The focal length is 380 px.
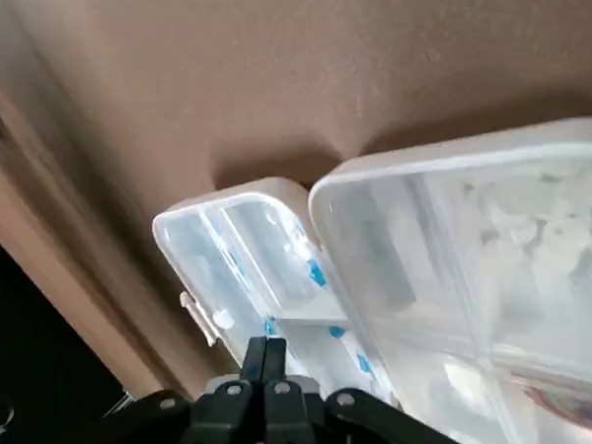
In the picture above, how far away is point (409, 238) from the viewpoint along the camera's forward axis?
97 millimetres

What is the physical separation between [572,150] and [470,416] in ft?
0.301

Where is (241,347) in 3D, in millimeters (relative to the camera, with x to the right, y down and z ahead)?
(-27, 63, 190)

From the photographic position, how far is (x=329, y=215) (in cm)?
10.4

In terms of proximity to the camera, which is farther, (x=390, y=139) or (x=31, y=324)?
(x=31, y=324)

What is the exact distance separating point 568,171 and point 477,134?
2.1 centimetres

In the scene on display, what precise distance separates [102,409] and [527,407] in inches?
55.40

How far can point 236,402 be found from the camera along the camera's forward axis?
103mm

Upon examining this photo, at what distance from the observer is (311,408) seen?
106 mm

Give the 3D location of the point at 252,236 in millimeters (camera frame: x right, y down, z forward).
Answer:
(-18, 6, 154)

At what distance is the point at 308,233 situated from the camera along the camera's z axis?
111 mm

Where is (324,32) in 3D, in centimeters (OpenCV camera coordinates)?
(0.7, -4.6, 9.2)

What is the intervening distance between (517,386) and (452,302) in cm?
2.7

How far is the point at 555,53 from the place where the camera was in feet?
0.221

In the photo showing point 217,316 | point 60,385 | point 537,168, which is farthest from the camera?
point 60,385

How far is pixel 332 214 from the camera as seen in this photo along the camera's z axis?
10.4cm

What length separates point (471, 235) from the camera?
87 millimetres

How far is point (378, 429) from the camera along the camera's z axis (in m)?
0.090

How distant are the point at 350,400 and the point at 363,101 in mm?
78

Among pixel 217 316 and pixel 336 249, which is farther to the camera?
pixel 217 316

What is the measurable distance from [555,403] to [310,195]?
80 mm

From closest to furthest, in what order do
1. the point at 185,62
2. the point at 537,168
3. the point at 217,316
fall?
the point at 537,168 < the point at 185,62 < the point at 217,316

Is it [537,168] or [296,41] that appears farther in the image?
[296,41]
